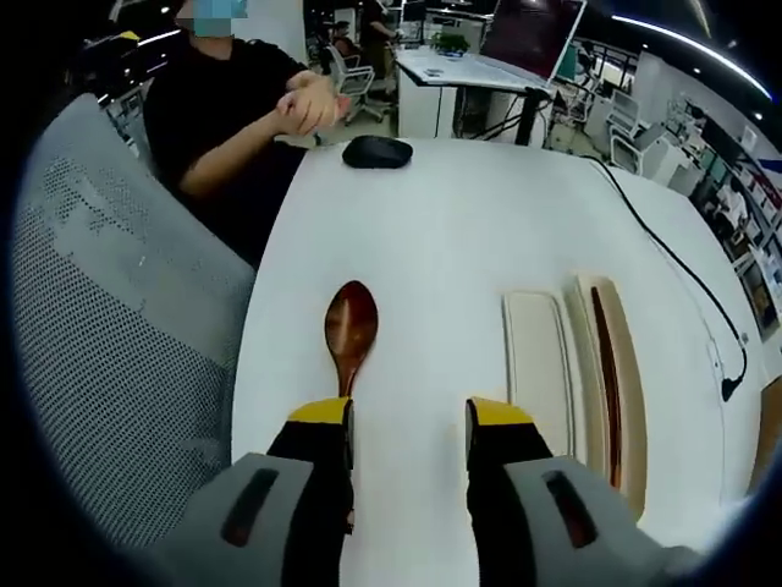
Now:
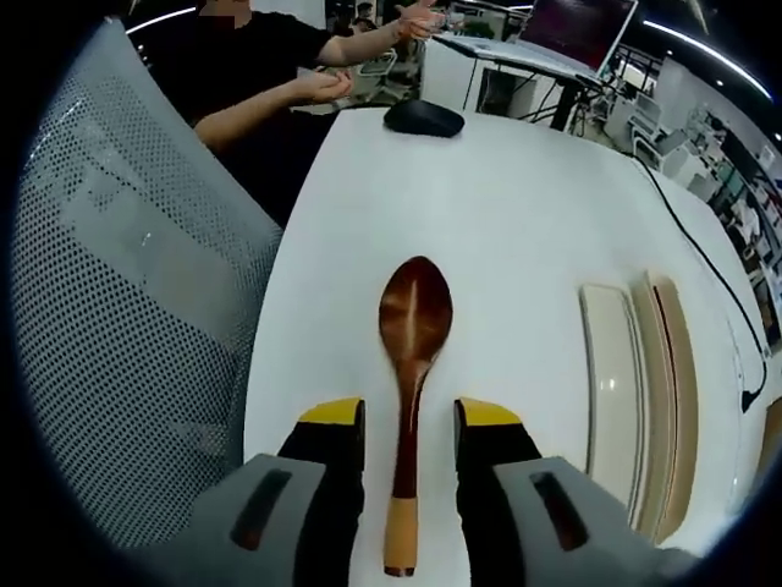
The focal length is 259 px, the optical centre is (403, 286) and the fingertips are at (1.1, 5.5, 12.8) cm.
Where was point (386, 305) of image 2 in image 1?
[330, 318]
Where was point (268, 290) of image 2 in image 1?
[248, 313]
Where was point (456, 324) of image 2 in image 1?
[381, 333]
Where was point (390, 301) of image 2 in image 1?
[332, 315]
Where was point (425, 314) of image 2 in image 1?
[357, 326]
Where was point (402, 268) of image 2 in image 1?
[341, 290]
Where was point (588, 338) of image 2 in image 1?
[508, 341]
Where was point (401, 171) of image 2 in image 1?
[354, 204]
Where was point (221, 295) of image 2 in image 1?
[211, 320]
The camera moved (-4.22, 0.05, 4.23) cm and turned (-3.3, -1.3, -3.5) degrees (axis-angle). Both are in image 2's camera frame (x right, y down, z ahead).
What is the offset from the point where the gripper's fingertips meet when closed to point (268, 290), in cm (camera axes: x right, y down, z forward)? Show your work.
Match in image 1: (248, 313)
Lens distortion: too large to triangulate
Depth by eye ~ 15.6 cm
Right of the camera ~ -9.0 cm
Down from the camera ~ 0.3 cm
From the fingertips = (right, down, depth) - fingertips = (-9.0, 0.3, 15.6) - (1.1, 5.5, 12.8) = (-10.1, -5.2, 2.8) cm
Would closing now pinch that exact spot? no
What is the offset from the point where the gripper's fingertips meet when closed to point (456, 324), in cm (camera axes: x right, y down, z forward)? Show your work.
Match in image 1: (381, 333)
Lens distortion: small
With the camera's turn undone = (381, 333) rotated by (3.3, 1.3, 3.5) degrees = (385, 316)
Disparity in x = 385 - 456 = -71 px
Pixels from centre = 385 - 403 = -18 px
Depth = (focal length * move right - pixels from centre * move ahead) / disparity = (259 * (-4.22) - (-18) * 4.23) / (-71) = (-1092.98 - (-76.14)) / (-71) = -1016.84 / (-71) = 14.3 cm
Right of the camera ~ 3.0 cm
Down from the camera ~ 2.2 cm
From the fingertips = (right, down, depth) - fingertips = (3.0, 2.2, 14.3) - (1.1, 5.5, 12.8) = (1.9, -3.3, 1.5) cm
Would closing now pinch that exact spot? no
